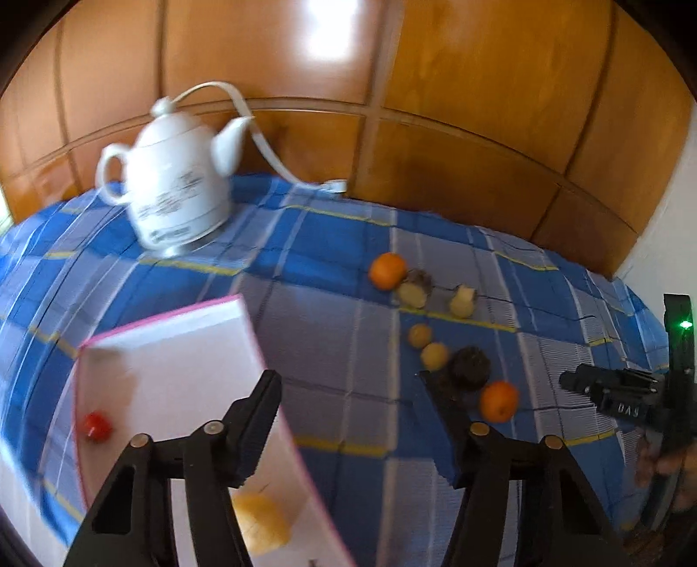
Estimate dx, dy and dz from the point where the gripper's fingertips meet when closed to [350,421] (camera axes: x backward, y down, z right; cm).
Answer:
(-7.2, 6.0, 0.4)

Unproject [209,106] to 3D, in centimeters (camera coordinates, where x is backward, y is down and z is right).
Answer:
(-31.7, -33.6, -23.2)

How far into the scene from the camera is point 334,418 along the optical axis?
0.202 metres

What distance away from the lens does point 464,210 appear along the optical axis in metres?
0.445

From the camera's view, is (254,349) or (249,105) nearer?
(254,349)

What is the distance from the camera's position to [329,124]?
0.353 metres

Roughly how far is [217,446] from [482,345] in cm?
28.3

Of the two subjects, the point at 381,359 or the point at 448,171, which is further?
the point at 448,171

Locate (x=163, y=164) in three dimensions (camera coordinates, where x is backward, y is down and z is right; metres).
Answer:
(-0.217, -0.156, -0.205)

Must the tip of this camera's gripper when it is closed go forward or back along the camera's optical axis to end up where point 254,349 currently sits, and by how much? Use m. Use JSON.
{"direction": "forward", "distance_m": 0.068}

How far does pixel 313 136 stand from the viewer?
37.1 centimetres

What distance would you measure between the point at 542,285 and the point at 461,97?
33.4 centimetres

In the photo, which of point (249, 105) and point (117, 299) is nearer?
point (117, 299)

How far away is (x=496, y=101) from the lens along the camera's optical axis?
278mm

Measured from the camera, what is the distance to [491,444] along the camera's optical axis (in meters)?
0.063

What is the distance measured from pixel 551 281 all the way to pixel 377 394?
0.393m

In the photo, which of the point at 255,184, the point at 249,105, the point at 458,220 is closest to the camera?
the point at 249,105

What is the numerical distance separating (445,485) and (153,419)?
25.1cm

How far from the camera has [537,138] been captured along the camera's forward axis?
0.995ft

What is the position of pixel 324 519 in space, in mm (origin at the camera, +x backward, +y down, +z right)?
(-127, 134, -14)

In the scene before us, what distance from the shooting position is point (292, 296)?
27.5cm

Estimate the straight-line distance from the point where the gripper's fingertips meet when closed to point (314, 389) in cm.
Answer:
9.7

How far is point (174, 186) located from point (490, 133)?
461mm

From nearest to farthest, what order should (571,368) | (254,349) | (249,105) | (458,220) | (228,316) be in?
(254,349), (228,316), (571,368), (249,105), (458,220)

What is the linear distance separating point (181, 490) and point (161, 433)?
0.051 meters

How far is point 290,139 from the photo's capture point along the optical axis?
37.4 cm

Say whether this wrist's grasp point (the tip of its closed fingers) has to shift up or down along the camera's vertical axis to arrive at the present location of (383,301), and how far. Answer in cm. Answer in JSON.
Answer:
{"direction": "up", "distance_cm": 3.7}
